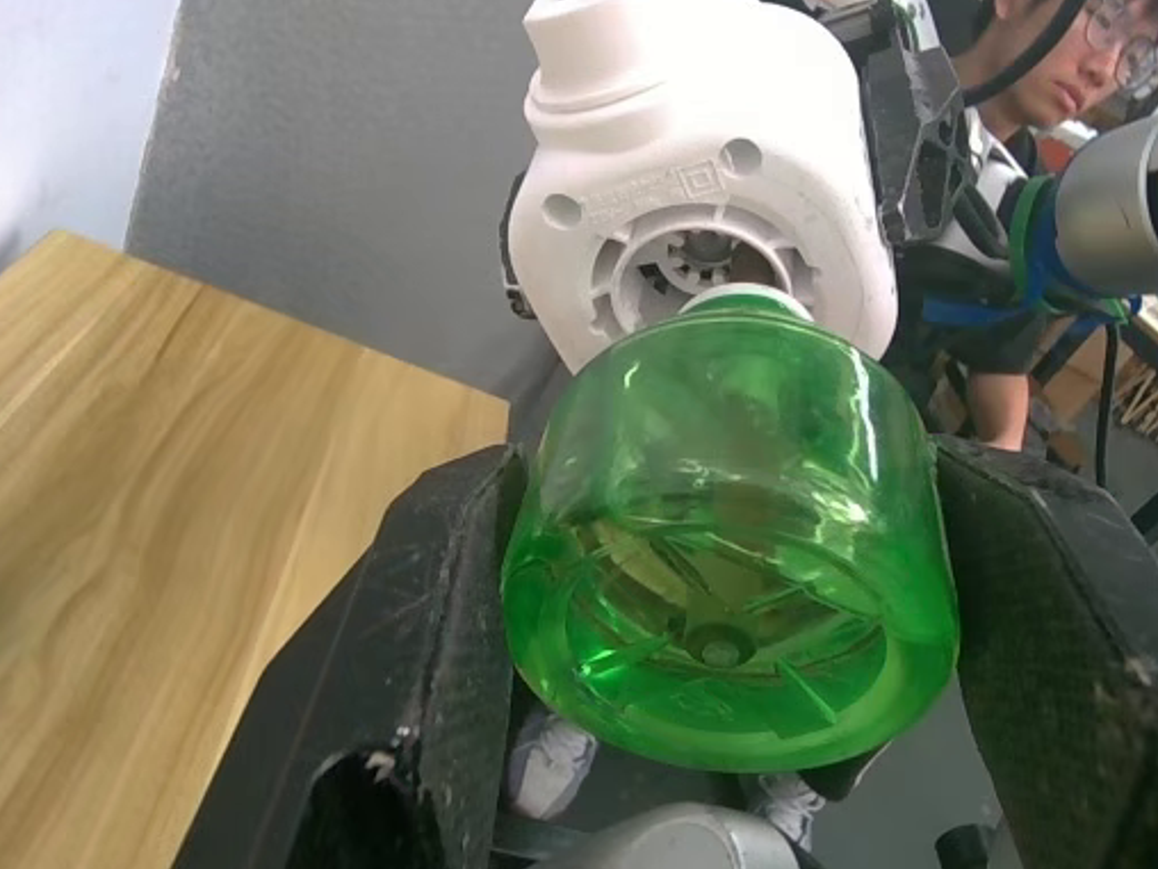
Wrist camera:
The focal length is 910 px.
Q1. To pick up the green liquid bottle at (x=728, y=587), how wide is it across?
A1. 4.1 centimetres.

